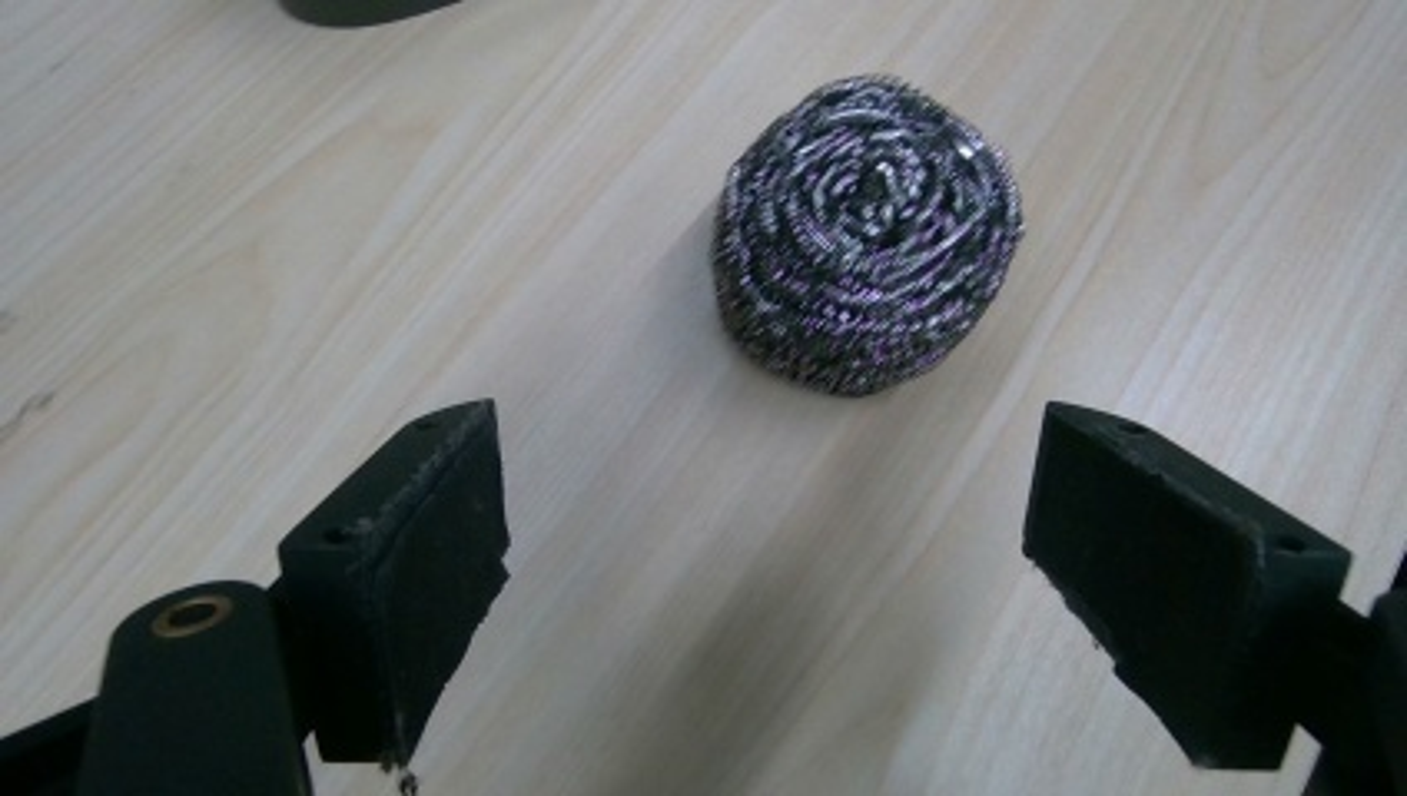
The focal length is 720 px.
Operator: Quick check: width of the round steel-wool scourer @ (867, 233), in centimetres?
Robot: about 6.0 centimetres
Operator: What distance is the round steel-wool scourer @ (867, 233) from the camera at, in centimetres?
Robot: about 12.8 centimetres
